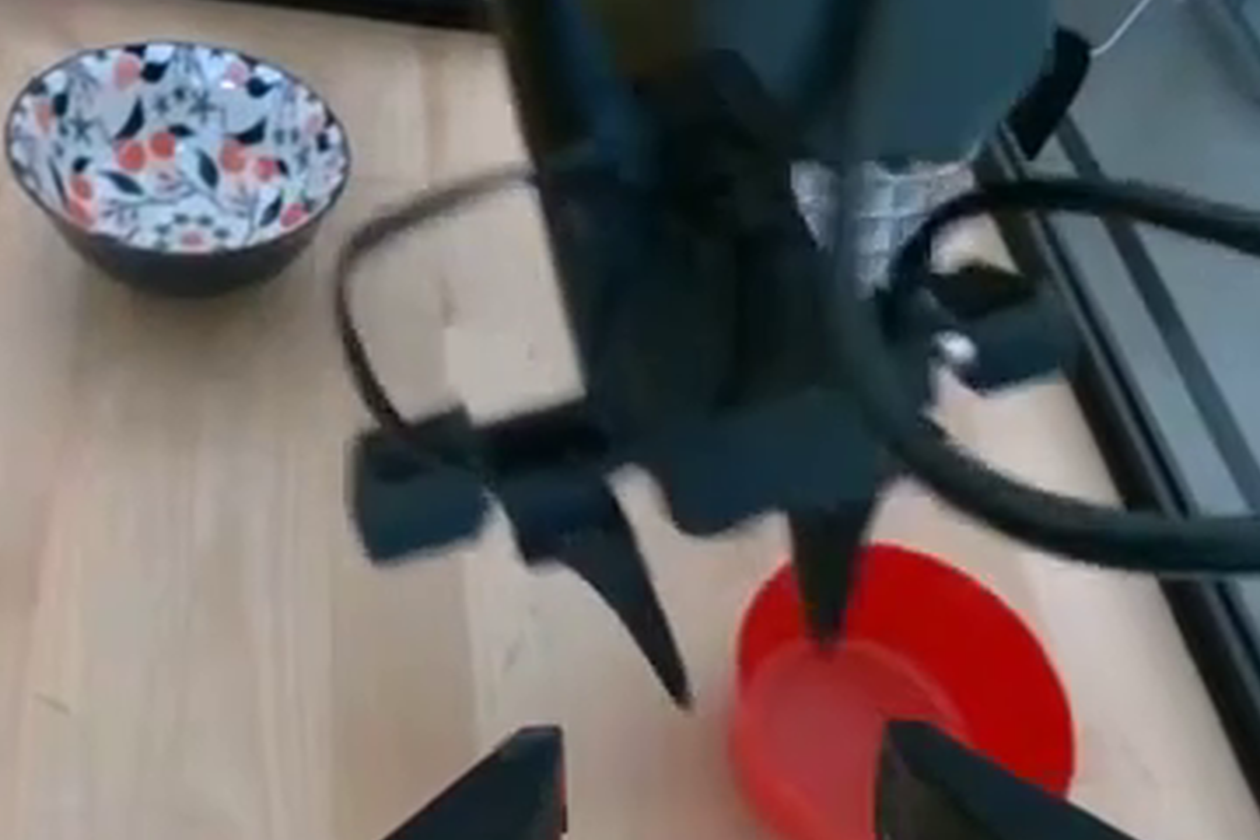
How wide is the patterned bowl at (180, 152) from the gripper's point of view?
11.8cm
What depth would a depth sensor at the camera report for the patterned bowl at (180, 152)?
46.0cm
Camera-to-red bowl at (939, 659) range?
41.7cm
